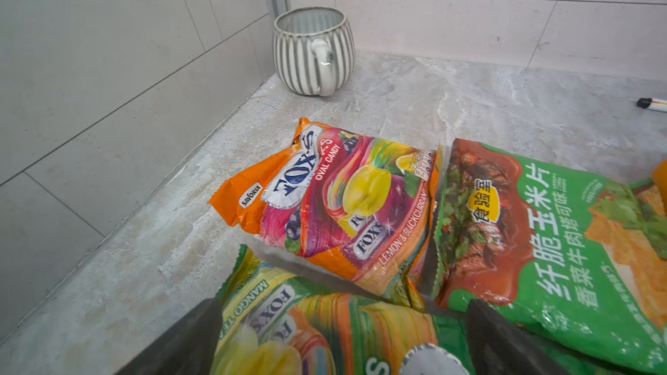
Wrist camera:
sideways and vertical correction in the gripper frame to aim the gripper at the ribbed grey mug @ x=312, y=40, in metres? Left: 0.028 metres, then up: 0.073 metres.
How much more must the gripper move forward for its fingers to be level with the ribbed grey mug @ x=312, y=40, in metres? Approximately 0.239 metres.
